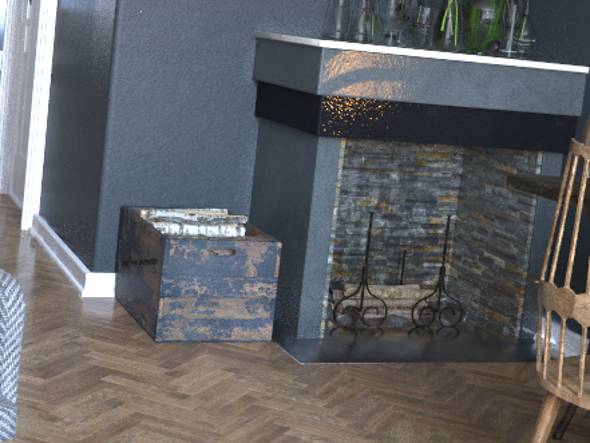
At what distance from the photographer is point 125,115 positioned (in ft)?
13.4

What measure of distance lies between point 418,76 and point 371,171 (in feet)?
2.29

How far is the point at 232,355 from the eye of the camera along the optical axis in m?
3.62

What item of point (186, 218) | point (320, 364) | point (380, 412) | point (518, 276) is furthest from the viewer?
point (518, 276)

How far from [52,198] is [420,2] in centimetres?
170

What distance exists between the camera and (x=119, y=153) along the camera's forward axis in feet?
13.5

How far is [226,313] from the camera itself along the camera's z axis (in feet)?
12.2

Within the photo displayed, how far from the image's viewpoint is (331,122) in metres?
3.74

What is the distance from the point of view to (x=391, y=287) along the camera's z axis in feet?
14.0

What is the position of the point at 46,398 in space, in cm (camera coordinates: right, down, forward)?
(-64, 45, 306)

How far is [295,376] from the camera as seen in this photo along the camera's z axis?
137 inches

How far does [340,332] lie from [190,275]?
623 millimetres

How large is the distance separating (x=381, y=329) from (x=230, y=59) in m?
1.08

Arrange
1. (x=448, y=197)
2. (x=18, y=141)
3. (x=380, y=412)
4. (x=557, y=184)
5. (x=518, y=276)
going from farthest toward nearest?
(x=18, y=141), (x=448, y=197), (x=518, y=276), (x=380, y=412), (x=557, y=184)

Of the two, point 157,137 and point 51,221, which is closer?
point 157,137

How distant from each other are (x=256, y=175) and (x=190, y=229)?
0.54 metres

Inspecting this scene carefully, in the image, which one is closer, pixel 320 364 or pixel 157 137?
pixel 320 364

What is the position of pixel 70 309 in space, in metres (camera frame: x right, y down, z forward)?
(-0.74, 0.29, 3.93)

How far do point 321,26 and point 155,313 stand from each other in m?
1.28

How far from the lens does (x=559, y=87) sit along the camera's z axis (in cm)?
400

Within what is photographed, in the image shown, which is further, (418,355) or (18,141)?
(18,141)

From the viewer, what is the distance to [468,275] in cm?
450

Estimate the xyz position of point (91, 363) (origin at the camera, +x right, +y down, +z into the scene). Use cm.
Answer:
(-58, 40, 339)
